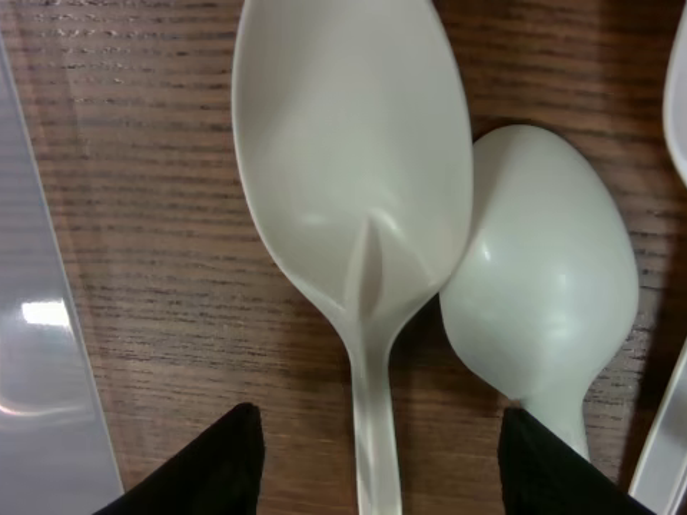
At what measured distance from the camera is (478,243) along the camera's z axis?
0.074 metres

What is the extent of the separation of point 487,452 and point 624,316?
4.8 centimetres

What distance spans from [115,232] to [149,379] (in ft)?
0.122

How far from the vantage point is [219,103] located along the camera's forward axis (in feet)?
0.268

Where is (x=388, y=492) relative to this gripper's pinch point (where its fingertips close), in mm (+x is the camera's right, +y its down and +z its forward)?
(4, 23, 18)

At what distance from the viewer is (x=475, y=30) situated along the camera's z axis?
70 mm

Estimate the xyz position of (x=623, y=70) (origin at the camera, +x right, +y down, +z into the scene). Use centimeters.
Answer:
(4.4, -2.9, 6.9)

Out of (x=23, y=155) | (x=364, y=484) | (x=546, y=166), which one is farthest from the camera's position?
(x=364, y=484)

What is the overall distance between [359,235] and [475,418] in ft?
0.177

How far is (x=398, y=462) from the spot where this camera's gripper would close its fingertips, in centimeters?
2.3

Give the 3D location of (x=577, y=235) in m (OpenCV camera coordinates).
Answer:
(0.038, -0.004, 0.072)

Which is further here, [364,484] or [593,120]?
[364,484]

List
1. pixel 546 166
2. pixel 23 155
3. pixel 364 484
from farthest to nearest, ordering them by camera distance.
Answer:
pixel 364 484 > pixel 23 155 > pixel 546 166

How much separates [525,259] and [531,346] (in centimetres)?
1.7

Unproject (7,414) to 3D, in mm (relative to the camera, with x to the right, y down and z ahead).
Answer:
(-85, 40, 124)

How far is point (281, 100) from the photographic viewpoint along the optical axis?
7.2 centimetres

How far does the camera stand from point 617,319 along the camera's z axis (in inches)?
3.02

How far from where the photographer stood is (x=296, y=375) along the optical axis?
10.4 cm

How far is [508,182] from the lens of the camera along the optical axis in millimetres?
71

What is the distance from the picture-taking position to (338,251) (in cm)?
7.9

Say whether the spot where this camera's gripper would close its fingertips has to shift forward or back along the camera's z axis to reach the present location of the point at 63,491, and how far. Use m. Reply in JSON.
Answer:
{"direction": "forward", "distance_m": 0.040}

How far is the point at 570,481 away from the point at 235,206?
2.80 inches

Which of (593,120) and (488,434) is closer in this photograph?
(593,120)

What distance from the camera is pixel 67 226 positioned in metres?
0.097

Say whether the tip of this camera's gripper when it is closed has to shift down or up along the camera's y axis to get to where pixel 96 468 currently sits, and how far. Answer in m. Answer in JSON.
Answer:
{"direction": "down", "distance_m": 0.022}

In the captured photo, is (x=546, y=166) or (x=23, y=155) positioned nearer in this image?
(x=546, y=166)
